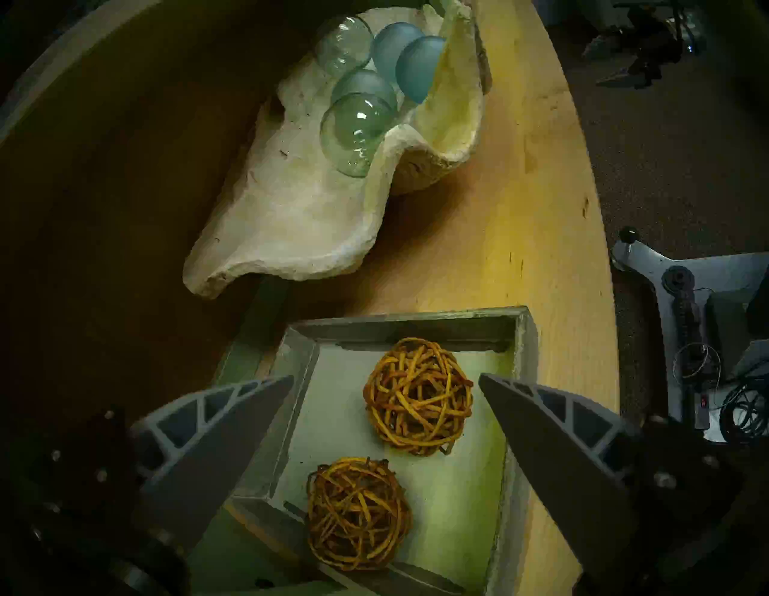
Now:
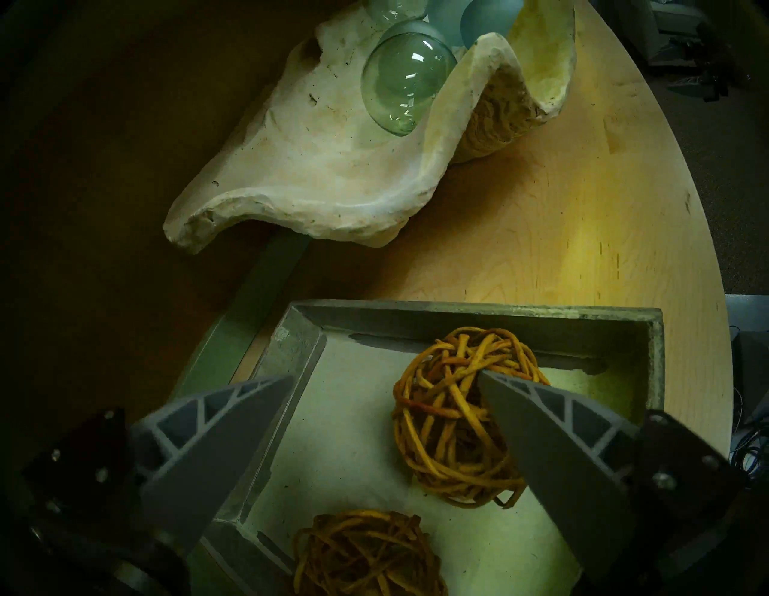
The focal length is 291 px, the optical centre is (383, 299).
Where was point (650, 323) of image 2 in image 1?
[517, 317]
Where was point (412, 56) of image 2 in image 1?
[357, 115]
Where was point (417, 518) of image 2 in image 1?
[386, 461]
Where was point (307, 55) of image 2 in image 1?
[273, 113]
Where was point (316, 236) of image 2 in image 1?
[298, 280]
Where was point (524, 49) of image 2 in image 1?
[441, 100]
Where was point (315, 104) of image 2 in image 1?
[286, 157]
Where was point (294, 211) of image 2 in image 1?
[281, 267]
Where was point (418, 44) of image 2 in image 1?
[361, 105]
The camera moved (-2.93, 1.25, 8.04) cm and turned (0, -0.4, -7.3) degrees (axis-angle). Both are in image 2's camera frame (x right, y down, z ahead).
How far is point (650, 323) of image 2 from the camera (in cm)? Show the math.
Same point in image 1: (517, 317)
Lens distortion: too large to triangulate
Estimated depth ≈ 11.4 cm
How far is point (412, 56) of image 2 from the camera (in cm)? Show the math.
Same point in image 1: (357, 115)
Lens distortion: too large to triangulate
Estimated depth ≈ 25.5 cm
